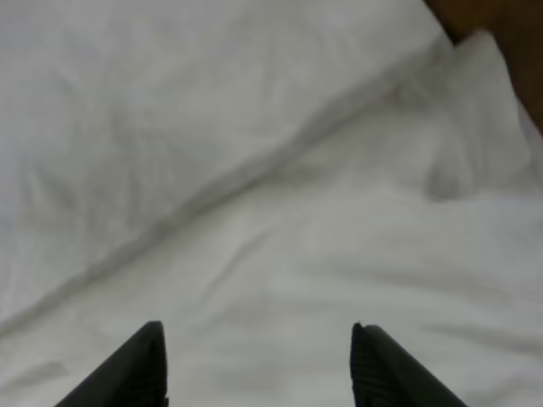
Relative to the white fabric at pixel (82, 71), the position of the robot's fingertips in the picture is lower.
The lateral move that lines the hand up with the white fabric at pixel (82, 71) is 70 mm to the left.
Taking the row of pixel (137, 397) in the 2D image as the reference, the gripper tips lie above it.
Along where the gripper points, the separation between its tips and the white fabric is 100 mm.
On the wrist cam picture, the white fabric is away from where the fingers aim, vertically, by 35 mm up.
